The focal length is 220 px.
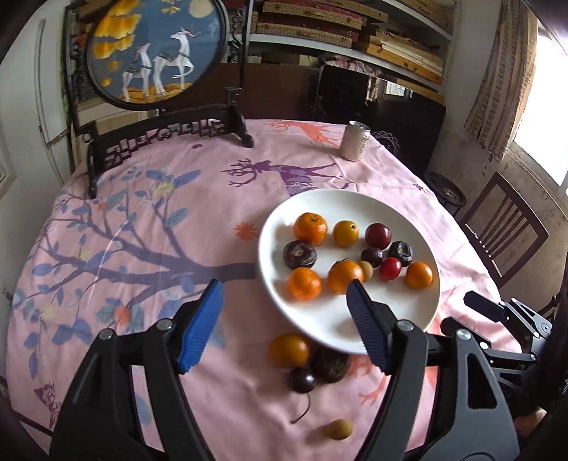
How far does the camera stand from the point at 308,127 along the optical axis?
2.051 ft

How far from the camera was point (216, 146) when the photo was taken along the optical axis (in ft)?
1.526

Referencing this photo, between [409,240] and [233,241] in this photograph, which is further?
[409,240]

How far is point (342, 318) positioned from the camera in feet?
0.733

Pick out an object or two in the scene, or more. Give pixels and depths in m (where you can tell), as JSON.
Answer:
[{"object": "dark cherry", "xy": [300, 379], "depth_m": 0.158}, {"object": "framed round deer screen", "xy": [156, 53]}, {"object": "white plate", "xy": [355, 205], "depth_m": 0.344}, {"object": "wooden chair", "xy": [504, 233]}, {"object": "dark passion fruit", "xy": [331, 365], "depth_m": 0.172}, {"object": "small brown longan", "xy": [339, 429]}]

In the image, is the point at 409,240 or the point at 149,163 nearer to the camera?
the point at 409,240

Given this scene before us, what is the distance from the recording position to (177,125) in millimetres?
414

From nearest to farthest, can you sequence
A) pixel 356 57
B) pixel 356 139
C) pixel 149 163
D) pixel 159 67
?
pixel 159 67, pixel 149 163, pixel 356 139, pixel 356 57

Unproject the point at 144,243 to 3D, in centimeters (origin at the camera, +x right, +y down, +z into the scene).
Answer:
(-19.5, 2.6, 26.1)

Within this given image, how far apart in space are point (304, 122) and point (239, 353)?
655 millimetres

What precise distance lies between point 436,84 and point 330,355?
176.8 centimetres

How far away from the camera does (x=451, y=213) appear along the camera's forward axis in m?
1.133

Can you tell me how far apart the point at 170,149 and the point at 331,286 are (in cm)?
45.3

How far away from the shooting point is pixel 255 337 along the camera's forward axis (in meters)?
0.205

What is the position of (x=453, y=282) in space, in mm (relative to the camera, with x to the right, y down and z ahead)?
(282, 95, 275)

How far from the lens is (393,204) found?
39.6cm

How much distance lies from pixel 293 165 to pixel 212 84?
0.863 meters

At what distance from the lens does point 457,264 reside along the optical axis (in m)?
0.297
